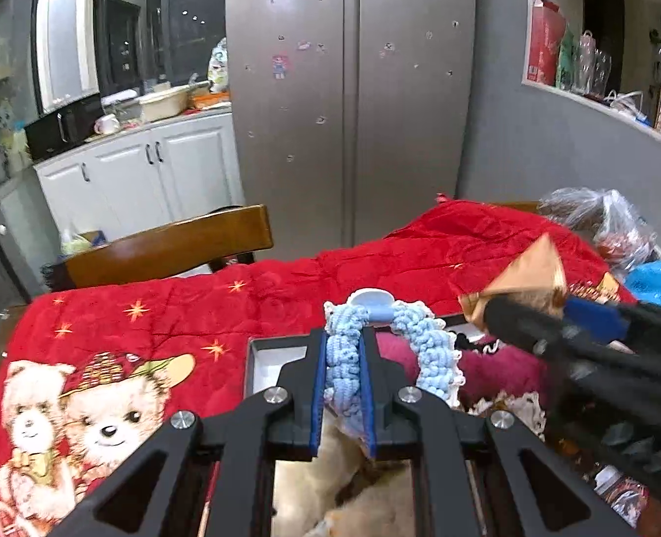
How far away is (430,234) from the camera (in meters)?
0.406

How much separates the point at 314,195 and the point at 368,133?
314 millimetres

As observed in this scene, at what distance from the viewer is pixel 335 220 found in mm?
1233

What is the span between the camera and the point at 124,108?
1250mm

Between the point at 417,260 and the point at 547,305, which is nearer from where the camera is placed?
the point at 547,305

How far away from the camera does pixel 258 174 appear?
3.450 feet

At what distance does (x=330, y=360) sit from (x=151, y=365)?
0.779 ft

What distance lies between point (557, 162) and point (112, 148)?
6.225ft

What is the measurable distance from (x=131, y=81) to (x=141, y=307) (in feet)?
6.194

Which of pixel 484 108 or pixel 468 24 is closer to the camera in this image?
pixel 468 24

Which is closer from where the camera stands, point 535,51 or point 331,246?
point 535,51

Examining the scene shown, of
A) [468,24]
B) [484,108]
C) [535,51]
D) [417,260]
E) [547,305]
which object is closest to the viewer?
[547,305]

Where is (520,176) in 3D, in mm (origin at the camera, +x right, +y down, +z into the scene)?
(664, -319, 873)

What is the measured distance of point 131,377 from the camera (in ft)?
0.777

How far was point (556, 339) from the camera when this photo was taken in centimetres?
7.8

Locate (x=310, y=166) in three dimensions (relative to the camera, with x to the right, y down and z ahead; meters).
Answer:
(-0.076, -0.372, 1.065)

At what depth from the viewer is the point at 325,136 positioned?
1000mm

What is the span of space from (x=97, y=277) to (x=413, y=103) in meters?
1.081

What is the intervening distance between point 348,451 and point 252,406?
0.085m

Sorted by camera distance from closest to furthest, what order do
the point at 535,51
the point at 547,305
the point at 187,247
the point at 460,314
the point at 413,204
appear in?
the point at 547,305 < the point at 460,314 < the point at 187,247 < the point at 535,51 < the point at 413,204

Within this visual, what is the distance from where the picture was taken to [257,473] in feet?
0.174

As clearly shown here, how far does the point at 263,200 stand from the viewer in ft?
3.672

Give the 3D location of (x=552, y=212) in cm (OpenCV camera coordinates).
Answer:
(46.3, -11.4, 50.1)
